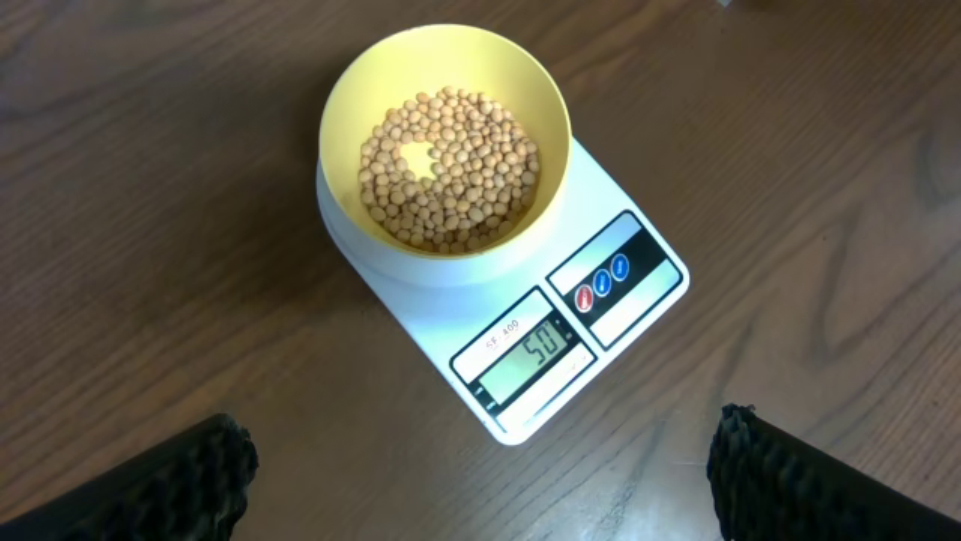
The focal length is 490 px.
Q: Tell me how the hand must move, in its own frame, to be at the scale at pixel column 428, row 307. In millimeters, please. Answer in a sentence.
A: The gripper should go 31 mm left, 65 mm down and 165 mm forward.
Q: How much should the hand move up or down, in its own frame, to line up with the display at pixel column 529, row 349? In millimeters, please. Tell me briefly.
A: Move 88 mm down.
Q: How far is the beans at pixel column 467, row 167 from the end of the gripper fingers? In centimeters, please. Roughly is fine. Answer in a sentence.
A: The distance from the fingertips to the beans at pixel column 467, row 167 is 19 cm.
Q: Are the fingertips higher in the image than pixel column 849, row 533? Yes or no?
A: Yes.
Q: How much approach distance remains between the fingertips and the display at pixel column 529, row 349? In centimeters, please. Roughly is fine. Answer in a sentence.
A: To be level with the display at pixel column 529, row 349, the gripper must still advance 16 cm.
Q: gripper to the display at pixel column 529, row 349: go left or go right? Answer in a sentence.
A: The display at pixel column 529, row 349 is positioned to the gripper's right.
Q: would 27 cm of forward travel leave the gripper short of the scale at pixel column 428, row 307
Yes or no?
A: no
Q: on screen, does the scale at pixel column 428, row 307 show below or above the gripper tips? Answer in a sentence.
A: The scale at pixel column 428, row 307 appears above the gripper tips in the image.
